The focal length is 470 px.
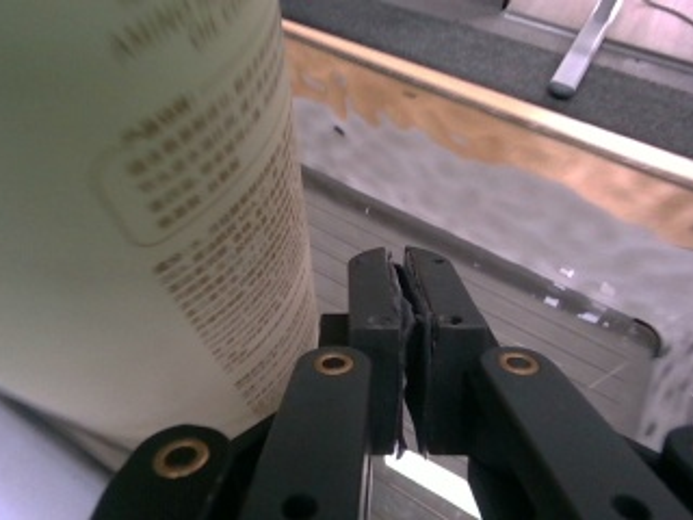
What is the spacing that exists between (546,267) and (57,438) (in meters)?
0.209

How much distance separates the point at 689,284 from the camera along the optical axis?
0.559ft

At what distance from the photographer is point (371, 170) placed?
0.221 m

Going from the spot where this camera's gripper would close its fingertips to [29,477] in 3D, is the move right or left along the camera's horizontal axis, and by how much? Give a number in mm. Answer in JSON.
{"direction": "left", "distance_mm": 126}

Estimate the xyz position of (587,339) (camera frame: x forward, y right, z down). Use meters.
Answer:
(0.195, 0.101, 0.033)

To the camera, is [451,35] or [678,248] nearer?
[678,248]

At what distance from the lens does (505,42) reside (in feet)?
4.340

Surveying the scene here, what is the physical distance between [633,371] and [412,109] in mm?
137

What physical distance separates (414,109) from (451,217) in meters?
0.058

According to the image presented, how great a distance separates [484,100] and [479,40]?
4.403ft

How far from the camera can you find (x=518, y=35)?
1336 mm

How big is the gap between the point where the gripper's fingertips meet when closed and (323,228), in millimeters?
118

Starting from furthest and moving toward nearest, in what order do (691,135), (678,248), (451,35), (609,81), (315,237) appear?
1. (451,35)
2. (609,81)
3. (691,135)
4. (315,237)
5. (678,248)

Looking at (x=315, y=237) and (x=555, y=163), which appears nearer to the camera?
(x=555, y=163)

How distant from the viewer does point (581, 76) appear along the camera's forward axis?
1.211m

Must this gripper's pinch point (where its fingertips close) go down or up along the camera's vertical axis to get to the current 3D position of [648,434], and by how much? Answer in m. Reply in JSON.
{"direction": "down", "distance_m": 0.059}

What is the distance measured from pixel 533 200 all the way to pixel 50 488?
0.208m

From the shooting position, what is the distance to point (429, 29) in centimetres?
136.6

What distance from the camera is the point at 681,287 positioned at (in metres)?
0.174

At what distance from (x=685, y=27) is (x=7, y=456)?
1.809m

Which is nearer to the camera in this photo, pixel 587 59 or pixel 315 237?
pixel 315 237

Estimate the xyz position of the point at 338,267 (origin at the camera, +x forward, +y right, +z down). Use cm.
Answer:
(21.5, -0.3, 0.3)

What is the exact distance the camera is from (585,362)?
0.621ft

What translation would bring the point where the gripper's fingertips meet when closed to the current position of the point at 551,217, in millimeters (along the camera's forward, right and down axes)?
(72, 70, -23)

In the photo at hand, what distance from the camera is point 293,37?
0.187 metres

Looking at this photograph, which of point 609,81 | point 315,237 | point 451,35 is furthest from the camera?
point 451,35

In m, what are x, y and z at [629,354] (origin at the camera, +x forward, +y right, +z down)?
(0.191, 0.117, 0.039)
